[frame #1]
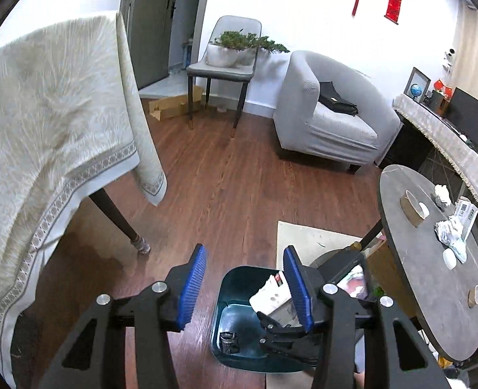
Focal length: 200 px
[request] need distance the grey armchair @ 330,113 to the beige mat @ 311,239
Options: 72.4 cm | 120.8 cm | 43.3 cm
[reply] 72.4 cm
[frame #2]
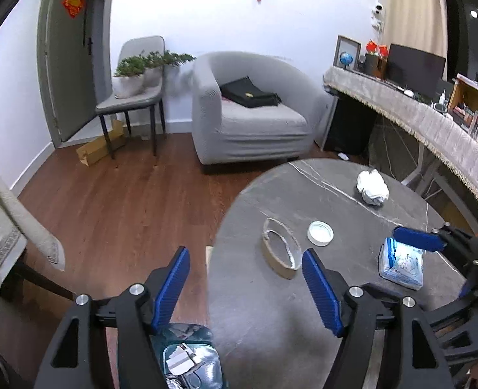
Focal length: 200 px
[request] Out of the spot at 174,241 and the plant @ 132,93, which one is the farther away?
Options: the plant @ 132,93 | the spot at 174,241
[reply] the plant @ 132,93
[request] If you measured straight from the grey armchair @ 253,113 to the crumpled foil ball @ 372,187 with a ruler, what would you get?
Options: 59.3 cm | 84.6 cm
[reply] 84.6 cm
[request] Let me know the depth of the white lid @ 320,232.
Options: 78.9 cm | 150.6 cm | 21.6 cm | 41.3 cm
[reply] 21.6 cm
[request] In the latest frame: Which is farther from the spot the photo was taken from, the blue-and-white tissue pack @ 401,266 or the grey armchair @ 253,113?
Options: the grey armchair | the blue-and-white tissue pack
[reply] the grey armchair
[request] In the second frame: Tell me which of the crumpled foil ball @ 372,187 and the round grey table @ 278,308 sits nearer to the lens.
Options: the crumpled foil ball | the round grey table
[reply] the round grey table
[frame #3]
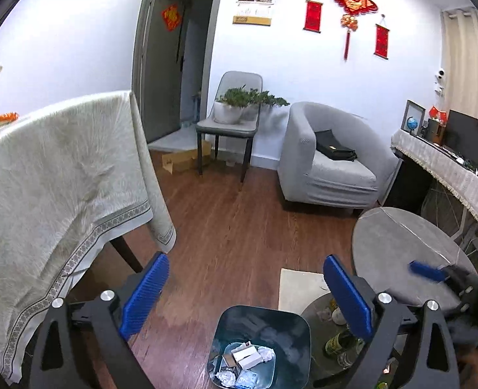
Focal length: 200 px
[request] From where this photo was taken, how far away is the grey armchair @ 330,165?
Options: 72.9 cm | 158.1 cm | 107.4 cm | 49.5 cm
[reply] 107.4 cm
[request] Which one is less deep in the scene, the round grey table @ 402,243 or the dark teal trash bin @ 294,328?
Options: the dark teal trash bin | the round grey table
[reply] the round grey table
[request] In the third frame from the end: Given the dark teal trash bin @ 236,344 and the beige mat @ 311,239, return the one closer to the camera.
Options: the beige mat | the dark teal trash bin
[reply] the dark teal trash bin
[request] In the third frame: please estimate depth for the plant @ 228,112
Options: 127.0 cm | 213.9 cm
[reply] 127.0 cm
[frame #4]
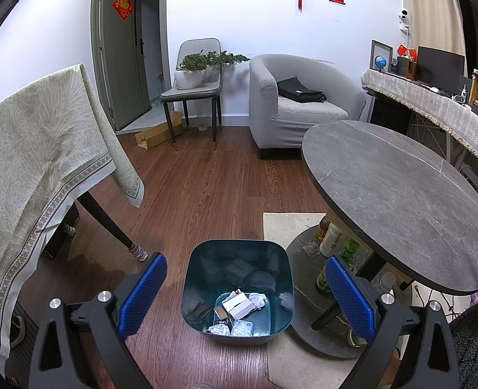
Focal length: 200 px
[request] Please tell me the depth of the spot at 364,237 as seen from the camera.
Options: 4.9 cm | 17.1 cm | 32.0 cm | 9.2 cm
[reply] 17.1 cm
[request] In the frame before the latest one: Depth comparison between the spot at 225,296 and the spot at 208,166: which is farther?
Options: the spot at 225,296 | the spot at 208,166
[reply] the spot at 208,166
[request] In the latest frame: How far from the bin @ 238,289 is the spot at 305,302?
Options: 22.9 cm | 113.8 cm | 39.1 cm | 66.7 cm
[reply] 22.9 cm
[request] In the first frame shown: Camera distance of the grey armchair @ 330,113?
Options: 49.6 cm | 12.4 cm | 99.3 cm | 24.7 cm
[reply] 99.3 cm
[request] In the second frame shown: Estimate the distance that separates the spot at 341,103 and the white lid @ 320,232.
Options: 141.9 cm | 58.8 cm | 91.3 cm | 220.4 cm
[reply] 141.9 cm
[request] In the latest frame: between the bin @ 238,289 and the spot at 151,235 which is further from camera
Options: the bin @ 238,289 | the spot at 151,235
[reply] the spot at 151,235
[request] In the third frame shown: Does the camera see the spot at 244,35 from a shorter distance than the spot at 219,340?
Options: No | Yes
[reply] No
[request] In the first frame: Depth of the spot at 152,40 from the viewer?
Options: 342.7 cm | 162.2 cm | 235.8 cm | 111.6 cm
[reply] 162.2 cm
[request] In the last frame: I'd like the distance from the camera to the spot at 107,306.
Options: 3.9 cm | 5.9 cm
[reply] 5.9 cm
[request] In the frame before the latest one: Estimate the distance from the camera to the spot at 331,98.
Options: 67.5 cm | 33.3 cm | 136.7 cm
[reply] 136.7 cm
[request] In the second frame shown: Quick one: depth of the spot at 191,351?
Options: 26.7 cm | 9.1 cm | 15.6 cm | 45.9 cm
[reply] 45.9 cm
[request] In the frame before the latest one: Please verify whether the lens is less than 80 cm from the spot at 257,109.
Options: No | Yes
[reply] No
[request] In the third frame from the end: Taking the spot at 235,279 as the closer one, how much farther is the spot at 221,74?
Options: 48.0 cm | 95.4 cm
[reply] 95.4 cm
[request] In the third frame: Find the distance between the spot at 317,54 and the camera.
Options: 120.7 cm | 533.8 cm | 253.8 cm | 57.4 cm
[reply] 120.7 cm
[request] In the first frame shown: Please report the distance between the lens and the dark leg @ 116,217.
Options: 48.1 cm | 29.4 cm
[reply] 48.1 cm
